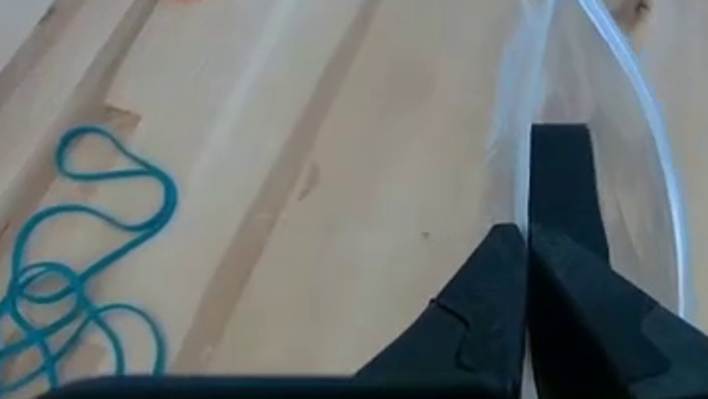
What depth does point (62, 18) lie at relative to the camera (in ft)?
1.20

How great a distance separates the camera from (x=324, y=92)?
1.027ft

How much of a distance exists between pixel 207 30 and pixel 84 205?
104 mm

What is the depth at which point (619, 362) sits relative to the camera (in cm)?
6.0

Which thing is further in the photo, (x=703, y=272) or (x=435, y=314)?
(x=703, y=272)

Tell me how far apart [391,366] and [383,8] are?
286mm

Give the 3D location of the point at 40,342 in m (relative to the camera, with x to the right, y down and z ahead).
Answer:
(-0.126, 0.058, 0.290)

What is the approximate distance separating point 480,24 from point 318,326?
162 millimetres

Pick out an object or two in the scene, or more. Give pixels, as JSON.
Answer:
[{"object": "teal bands", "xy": [52, 292]}]

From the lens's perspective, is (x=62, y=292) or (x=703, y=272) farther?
(x=62, y=292)

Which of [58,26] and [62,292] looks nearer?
[62,292]

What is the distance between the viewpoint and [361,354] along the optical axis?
26.2cm

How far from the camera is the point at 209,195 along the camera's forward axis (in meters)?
0.30

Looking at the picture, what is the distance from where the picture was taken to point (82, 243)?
0.31 metres

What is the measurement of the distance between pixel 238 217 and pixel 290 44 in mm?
93

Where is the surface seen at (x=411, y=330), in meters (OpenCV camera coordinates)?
(0.006, 0.014, 0.070)

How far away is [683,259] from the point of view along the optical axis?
9.63 inches

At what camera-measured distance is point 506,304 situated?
2.95 inches
